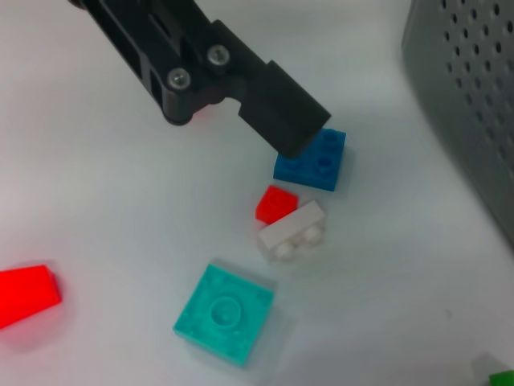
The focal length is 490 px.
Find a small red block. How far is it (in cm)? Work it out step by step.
Location: (276, 204)
Opposite edges: (268, 223), (285, 190)
Apparent size = √((285 - 268)² + (223 - 190)²) = 37 px
Actual size ≈ 1.8 cm
Depth = focal length × actual size / apparent size = 490 × 1.8 / 37 = 23.8 cm
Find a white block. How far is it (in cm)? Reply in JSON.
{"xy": [292, 233], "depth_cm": 21.6}
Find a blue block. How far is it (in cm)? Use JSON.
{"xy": [313, 160], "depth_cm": 24.0}
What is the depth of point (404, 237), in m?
0.23
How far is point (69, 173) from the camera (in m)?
0.25
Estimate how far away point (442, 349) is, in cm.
20.5
